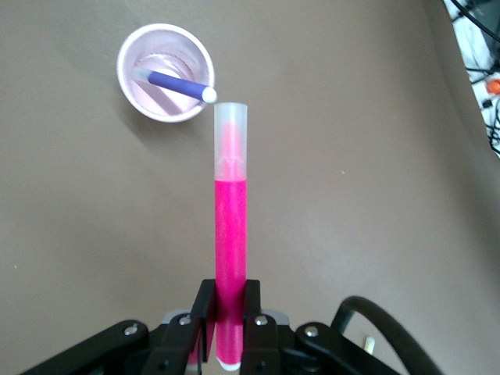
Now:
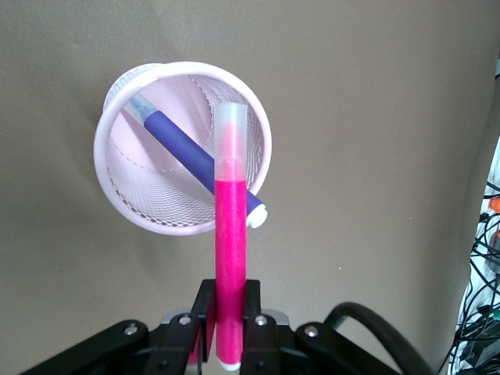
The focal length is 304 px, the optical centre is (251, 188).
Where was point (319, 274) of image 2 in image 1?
[324, 180]
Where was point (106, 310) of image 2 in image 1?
[168, 222]
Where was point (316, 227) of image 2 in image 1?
[303, 139]
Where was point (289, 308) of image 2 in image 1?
[310, 213]
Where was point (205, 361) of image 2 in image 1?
on the gripper
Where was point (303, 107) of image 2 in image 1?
[254, 51]
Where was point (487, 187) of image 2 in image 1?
[472, 73]
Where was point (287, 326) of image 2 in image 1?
on the gripper
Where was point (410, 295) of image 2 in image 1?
[436, 193]
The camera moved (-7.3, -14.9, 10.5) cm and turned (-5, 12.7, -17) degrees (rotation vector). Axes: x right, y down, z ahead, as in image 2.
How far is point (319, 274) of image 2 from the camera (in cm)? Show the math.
Same point in image 1: (324, 180)
Lens distortion: small
Without the rotation = (324, 180) rotated by (5, -12.7, 17) degrees = (259, 166)
Disparity in y = 166 - 274 = -108 px
Pixels from centre = 166 - 188 = -22 px
Depth = (focal length * move down - pixels from centre * move ahead) / disparity = (304 * (-14.9) - (-22) * 10.5) / (-108) = (-4529.6 - (-231)) / (-108) = -4298.6 / (-108) = 39.8 cm
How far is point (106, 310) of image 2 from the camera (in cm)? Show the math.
Same point in image 1: (168, 222)
Lens distortion: small
Without the rotation = (168, 222) rotated by (5, -12.7, 17) degrees = (88, 159)
Disparity in y = 159 - 310 = -151 px
Pixels from centre = 159 - 188 = -29 px
Depth = (focal length * move down - pixels from centre * move ahead) / disparity = (304 * (-14.9) - (-29) * 10.5) / (-151) = (-4529.6 - (-304.5)) / (-151) = -4225.1 / (-151) = 28.0 cm
